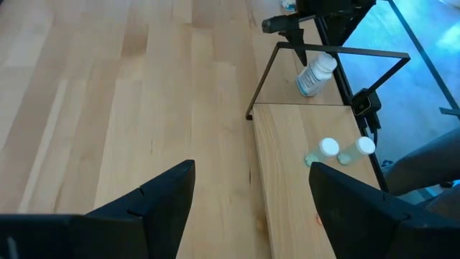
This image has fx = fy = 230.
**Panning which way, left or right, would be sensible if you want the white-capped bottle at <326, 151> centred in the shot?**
right

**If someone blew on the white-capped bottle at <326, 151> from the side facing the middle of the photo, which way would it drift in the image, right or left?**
right

